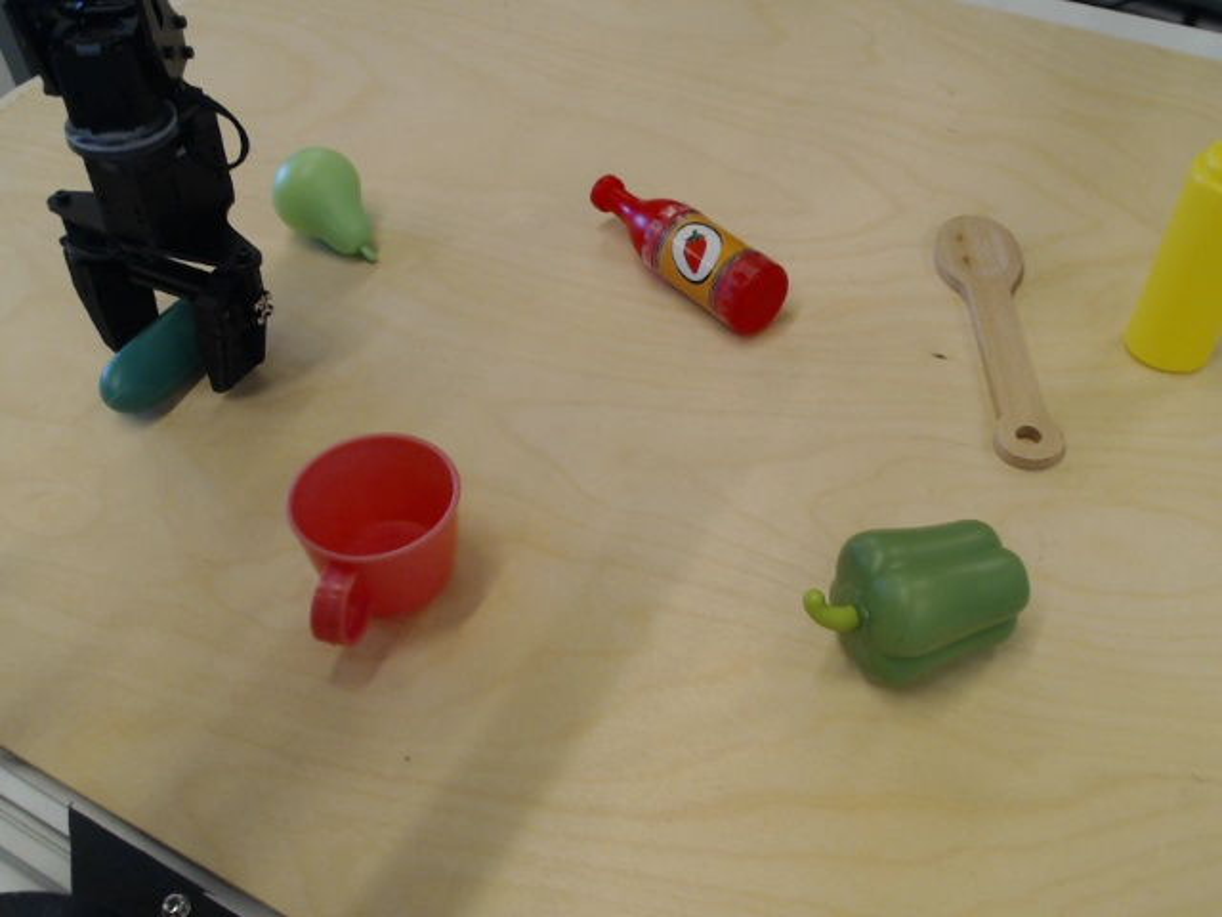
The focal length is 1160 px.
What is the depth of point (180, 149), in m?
0.440
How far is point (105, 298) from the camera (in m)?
0.487
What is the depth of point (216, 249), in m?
0.449
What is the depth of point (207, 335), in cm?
46.3
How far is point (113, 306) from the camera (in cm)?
49.3
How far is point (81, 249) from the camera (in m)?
0.471
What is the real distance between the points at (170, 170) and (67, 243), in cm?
6.8
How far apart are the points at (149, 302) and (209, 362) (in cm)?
6.0
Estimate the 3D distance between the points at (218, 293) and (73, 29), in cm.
10.3
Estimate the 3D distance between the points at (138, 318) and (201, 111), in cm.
10.8
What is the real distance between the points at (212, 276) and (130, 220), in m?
0.035
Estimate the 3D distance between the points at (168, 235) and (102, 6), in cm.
8.4
